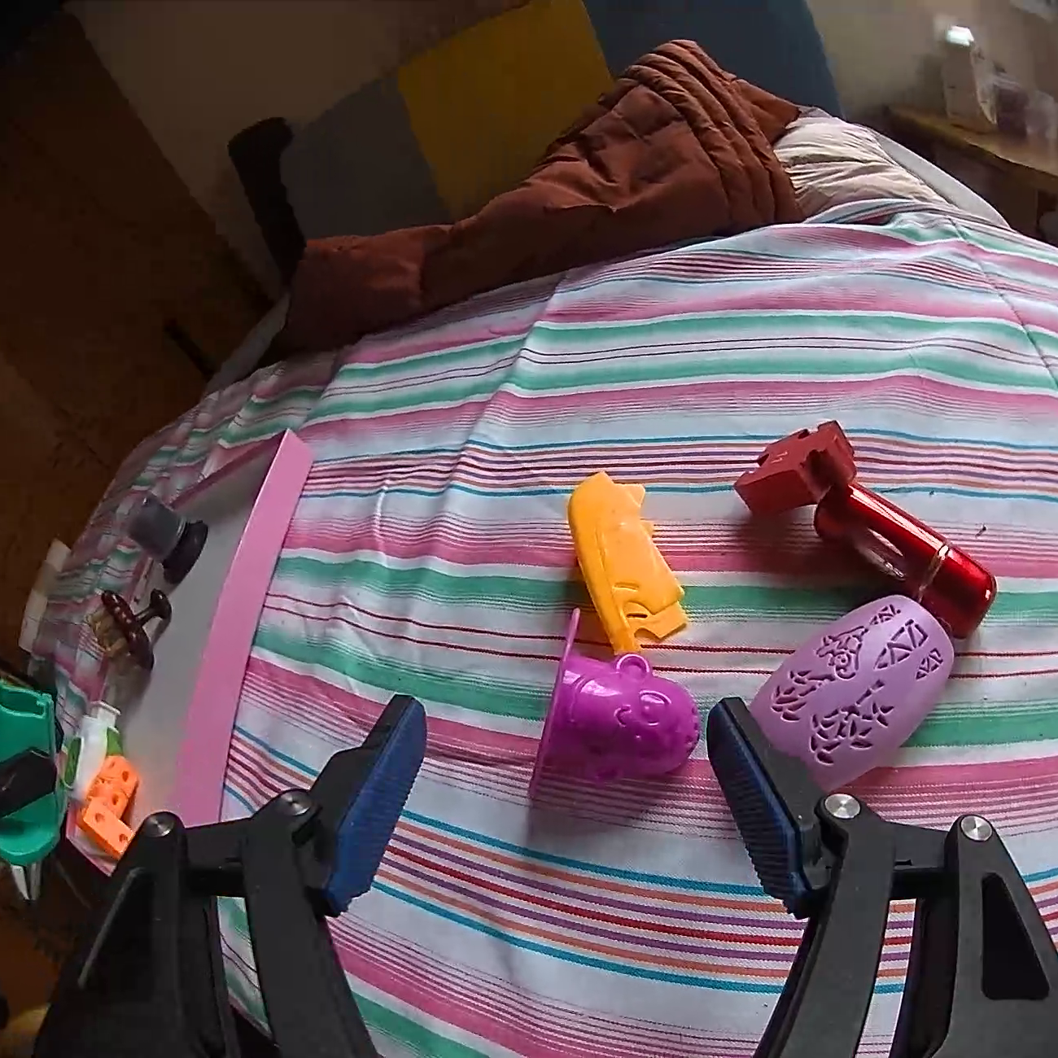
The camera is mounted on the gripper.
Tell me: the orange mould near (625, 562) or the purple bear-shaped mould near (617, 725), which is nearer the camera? the purple bear-shaped mould
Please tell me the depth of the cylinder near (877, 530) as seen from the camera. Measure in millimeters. 142 mm
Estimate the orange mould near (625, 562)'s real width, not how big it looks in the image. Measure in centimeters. 2.8 cm
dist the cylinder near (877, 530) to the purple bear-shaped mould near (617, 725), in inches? 4.2 in
